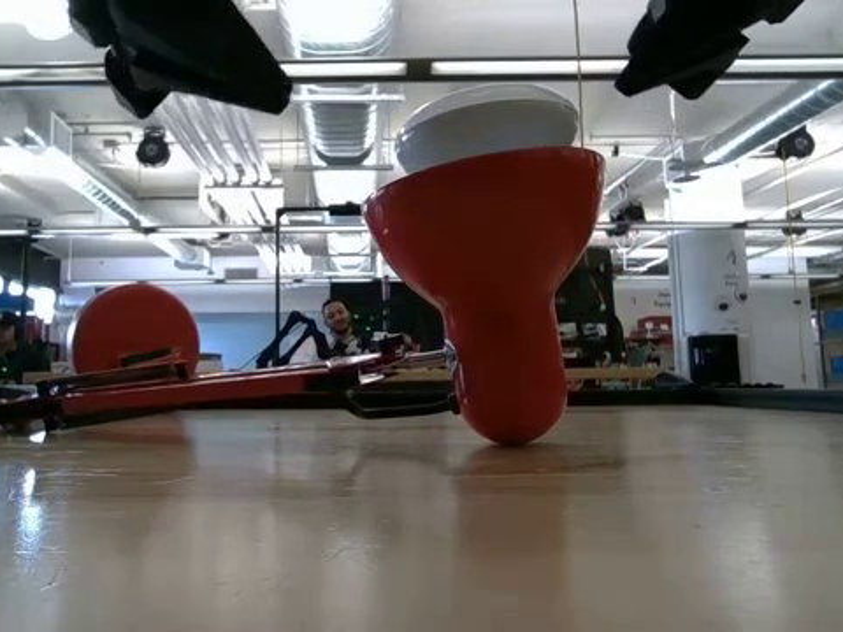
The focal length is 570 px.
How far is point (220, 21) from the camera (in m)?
0.252
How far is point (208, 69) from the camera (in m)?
0.257
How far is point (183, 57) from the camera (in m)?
0.252
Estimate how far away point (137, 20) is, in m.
0.234
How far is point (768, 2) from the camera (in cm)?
27.2
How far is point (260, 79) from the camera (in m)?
0.260
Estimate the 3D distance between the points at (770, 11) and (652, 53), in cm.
5.6
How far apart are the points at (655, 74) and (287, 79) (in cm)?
20.0
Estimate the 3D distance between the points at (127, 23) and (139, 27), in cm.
0.5
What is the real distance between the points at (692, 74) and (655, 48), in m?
0.125
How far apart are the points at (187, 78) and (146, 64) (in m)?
0.020
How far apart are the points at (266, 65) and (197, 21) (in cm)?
3.3
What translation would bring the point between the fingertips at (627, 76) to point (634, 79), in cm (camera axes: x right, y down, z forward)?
0.7, 0.0, 0.6
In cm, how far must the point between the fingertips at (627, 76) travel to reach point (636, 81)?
0.9
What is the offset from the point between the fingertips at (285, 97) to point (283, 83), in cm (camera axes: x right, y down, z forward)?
0.0, -0.3, -0.9
